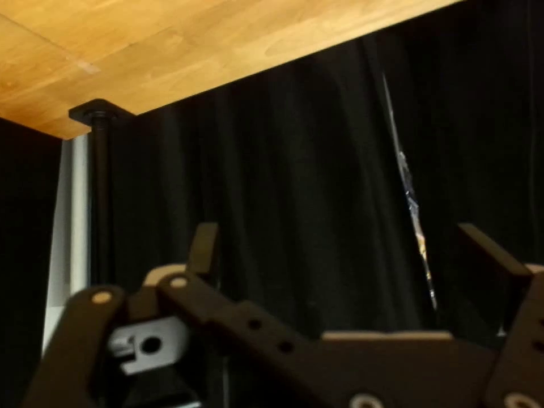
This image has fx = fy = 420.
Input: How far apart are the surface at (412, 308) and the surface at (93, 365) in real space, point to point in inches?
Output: 21.3 inches.
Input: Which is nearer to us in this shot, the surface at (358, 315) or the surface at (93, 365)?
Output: The surface at (93, 365).
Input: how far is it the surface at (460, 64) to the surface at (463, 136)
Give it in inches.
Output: 4.0 inches.
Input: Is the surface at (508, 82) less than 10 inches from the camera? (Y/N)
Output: N.
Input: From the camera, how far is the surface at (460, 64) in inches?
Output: 23.1 inches.
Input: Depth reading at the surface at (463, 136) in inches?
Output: 22.5 inches.
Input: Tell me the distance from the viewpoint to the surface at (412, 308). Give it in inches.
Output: 22.1 inches.
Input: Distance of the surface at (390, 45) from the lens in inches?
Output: 24.7 inches.
